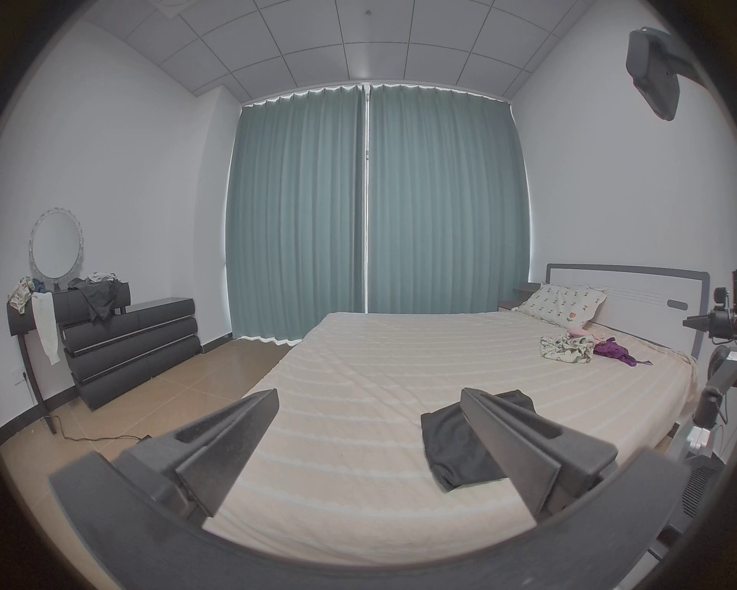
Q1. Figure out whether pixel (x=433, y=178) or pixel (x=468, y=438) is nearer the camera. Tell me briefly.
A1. Going with pixel (x=468, y=438).

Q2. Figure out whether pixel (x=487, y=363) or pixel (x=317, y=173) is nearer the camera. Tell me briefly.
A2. Going with pixel (x=487, y=363).

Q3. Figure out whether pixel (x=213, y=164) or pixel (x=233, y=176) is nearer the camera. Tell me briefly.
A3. Going with pixel (x=213, y=164).

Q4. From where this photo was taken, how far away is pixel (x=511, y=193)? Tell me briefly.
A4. About 1.71 m.

